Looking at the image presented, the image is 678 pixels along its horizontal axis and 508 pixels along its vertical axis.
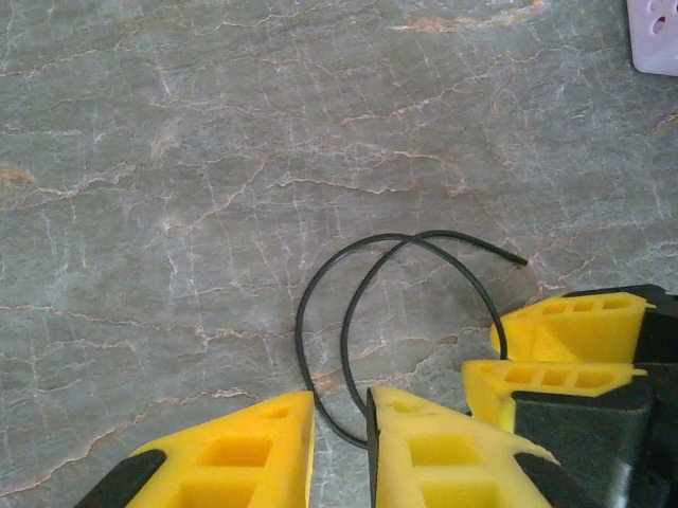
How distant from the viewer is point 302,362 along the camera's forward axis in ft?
0.64

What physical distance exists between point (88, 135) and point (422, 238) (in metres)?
0.18

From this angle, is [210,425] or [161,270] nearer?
[210,425]

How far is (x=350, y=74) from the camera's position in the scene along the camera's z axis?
231 millimetres

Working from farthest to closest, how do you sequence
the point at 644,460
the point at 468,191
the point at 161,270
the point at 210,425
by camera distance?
the point at 468,191 > the point at 161,270 > the point at 644,460 > the point at 210,425

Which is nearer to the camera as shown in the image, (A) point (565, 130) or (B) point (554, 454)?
(B) point (554, 454)

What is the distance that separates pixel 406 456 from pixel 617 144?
9.87 inches

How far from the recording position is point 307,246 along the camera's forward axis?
8.21 inches

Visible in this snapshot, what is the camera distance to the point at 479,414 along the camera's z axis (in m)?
0.16

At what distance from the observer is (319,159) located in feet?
0.72

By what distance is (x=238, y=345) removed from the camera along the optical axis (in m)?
0.20

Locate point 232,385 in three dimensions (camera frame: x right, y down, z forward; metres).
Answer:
(-0.047, 0.060, 0.192)

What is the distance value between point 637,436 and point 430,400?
0.307ft

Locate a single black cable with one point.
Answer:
[299,319]

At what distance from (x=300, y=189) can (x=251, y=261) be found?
0.04m

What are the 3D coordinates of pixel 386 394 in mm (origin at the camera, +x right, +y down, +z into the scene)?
(11, 29, 86)

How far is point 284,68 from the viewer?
0.23 m

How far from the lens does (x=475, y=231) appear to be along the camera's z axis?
0.718ft
